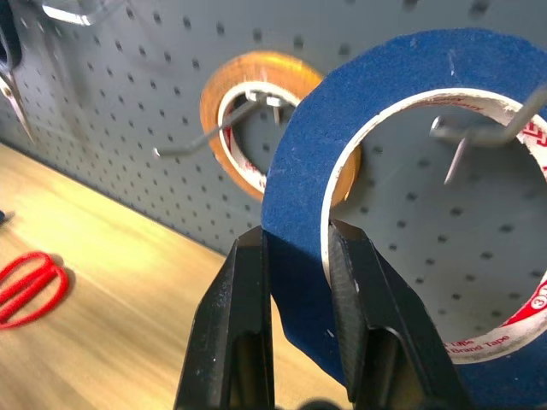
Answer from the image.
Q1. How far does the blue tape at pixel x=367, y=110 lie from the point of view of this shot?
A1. ~9.5 centimeters

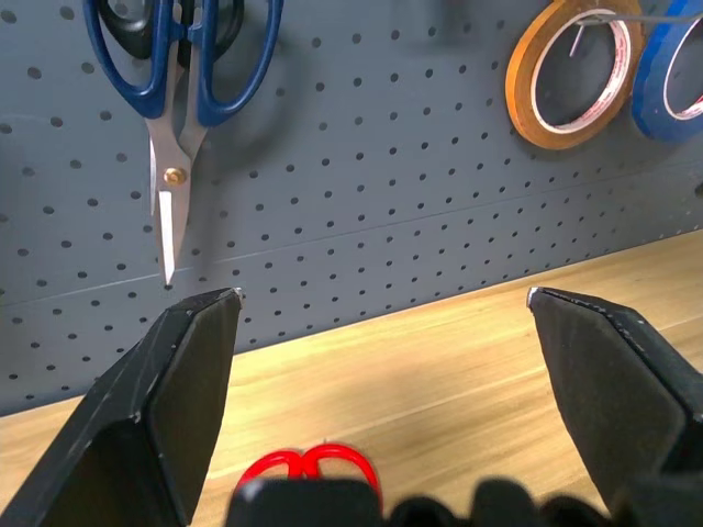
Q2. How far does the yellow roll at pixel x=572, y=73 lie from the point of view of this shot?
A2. ~30.6 centimeters

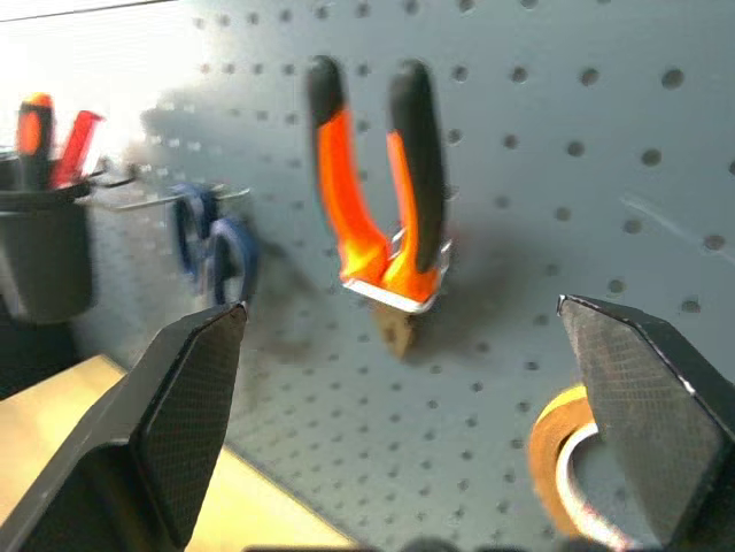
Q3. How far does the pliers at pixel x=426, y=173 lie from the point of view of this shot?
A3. ~14.4 centimeters

